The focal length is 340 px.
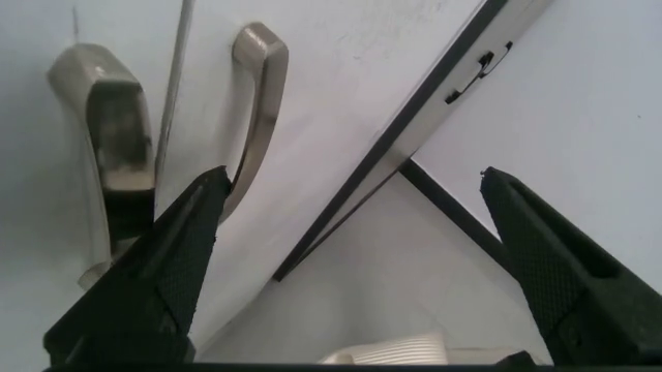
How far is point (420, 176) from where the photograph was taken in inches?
48.75

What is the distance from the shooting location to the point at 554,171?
1.035m

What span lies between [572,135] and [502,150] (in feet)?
0.615

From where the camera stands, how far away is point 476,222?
118.5cm

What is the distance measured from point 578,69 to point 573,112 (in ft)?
0.369

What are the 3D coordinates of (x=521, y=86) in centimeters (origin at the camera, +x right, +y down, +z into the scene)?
(55.1, -29.7, 96.1)

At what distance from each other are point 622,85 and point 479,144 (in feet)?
1.226

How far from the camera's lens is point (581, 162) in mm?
970

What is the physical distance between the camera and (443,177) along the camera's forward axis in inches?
47.45

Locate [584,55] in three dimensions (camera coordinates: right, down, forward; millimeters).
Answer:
(670, -353, 877)

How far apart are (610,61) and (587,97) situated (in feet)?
0.317

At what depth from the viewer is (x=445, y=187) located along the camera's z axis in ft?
4.006

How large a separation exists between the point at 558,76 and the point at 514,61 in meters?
0.124

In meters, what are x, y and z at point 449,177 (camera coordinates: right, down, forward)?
(0.428, -0.045, 1.205)

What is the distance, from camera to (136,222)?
4.24 inches

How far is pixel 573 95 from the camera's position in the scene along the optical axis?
92.7 centimetres

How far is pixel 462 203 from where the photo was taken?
1.215 meters
